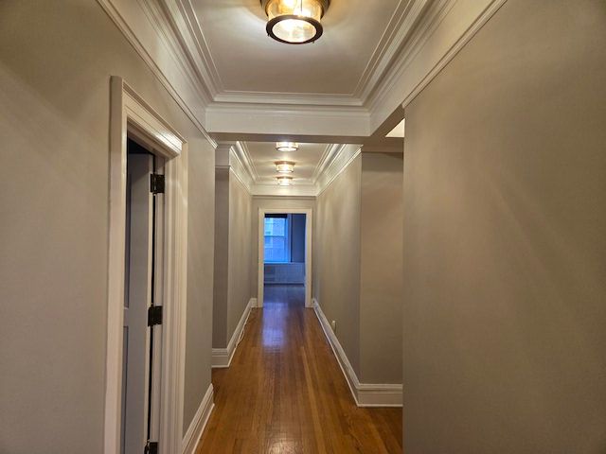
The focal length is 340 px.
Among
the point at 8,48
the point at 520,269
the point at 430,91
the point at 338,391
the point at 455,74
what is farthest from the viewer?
the point at 338,391

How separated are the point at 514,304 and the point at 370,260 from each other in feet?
6.89

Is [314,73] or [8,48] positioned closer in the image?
[8,48]

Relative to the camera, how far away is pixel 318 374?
3.64 meters

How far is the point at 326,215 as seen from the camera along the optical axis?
5410 mm

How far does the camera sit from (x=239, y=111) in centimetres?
251

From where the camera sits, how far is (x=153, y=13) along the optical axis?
1398 millimetres

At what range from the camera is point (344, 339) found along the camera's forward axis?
3.80 m

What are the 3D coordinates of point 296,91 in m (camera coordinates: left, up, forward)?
(0.04, 0.94, 2.35)

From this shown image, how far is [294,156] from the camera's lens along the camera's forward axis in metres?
4.55

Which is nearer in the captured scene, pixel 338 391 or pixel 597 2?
pixel 597 2

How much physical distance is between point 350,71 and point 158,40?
3.57 feet

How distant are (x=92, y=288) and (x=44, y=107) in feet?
1.68

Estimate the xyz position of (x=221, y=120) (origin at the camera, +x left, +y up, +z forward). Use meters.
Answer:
(0.61, 0.79, 2.52)

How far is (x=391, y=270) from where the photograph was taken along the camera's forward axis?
3.05 m

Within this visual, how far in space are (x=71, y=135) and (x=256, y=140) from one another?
1875 mm

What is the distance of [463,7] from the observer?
3.94ft

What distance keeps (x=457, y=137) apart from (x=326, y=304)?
4.32 m

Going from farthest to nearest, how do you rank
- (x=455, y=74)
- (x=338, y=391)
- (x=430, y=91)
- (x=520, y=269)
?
(x=338, y=391), (x=430, y=91), (x=455, y=74), (x=520, y=269)

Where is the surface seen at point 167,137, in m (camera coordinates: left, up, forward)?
(0.66, 0.44, 1.66)

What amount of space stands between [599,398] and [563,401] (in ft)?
0.31

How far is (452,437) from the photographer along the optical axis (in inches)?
51.0

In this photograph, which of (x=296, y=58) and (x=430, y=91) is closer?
(x=430, y=91)
